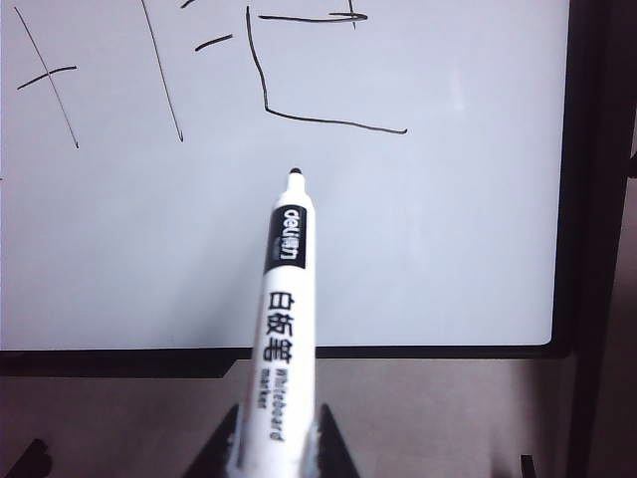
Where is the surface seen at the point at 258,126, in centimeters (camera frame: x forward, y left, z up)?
(34.1, 5.0, 8.3)

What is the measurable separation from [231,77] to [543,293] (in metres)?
0.30

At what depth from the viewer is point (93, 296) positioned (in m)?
0.48

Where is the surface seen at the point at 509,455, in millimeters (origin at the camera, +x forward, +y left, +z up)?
(1032, -419, -494)

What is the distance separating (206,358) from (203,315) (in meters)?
0.06

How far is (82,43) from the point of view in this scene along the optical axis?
33.0 cm

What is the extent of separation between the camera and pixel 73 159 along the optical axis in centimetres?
38.7

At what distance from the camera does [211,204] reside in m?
0.39

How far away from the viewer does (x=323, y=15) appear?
29.1 cm

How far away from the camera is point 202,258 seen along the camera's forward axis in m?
0.42

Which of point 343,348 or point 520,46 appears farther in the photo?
point 343,348

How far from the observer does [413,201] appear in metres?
0.35

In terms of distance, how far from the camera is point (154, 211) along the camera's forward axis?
1.319 feet

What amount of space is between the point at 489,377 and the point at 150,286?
1.03 m

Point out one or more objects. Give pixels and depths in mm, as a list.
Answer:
- marker pen (283,329): 105 mm
- answer (328,122): 329 mm

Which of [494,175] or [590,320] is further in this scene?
[590,320]

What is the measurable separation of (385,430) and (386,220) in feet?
3.12
